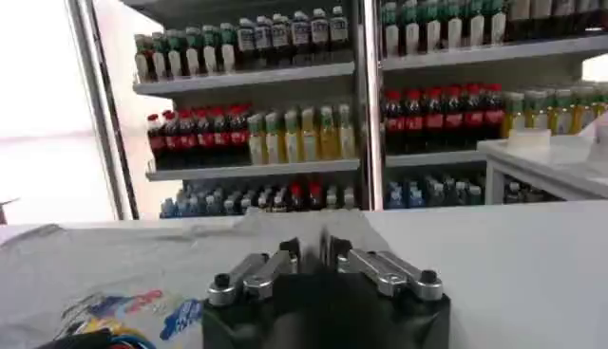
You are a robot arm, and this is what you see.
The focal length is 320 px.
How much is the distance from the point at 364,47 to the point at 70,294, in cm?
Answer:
95.5 cm
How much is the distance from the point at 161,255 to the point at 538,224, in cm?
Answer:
48.2 cm
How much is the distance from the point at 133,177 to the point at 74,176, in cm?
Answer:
43.0 cm
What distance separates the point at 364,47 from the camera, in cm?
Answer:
98.9 cm
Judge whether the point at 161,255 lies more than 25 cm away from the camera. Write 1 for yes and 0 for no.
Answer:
1
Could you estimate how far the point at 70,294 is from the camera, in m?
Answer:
0.327 m
